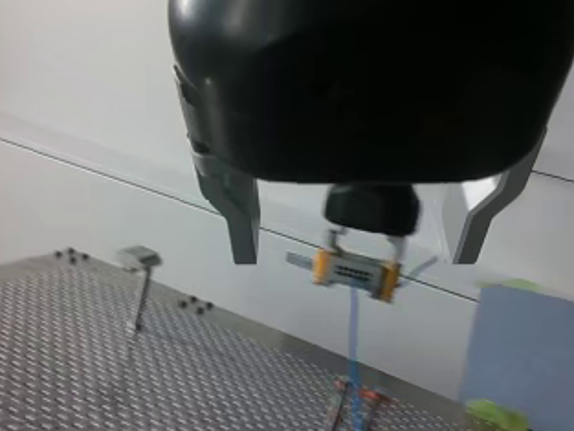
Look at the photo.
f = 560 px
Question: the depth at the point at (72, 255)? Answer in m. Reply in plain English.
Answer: About 0.95m.

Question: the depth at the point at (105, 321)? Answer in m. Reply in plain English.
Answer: About 0.75m.

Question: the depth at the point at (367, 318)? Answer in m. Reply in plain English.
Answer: About 1.27m.

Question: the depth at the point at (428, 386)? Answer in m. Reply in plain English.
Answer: About 1.24m.

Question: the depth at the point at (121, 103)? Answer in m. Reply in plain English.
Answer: About 1.73m.

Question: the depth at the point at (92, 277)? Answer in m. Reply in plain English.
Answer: About 0.88m.

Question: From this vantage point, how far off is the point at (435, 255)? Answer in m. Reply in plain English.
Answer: Approximately 1.41m.

